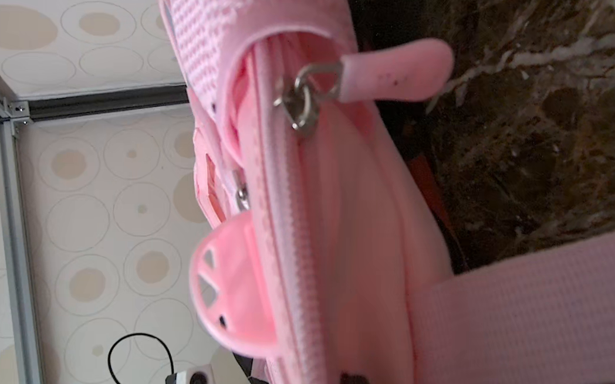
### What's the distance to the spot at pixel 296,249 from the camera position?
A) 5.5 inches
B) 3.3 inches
B)

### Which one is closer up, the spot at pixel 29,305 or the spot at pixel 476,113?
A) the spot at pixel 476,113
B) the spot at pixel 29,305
A)

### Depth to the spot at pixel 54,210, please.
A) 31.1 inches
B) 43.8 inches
A)

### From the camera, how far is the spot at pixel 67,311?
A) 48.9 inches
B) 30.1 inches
B)

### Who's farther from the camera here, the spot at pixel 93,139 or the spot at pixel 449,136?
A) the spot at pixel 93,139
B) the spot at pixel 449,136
A)

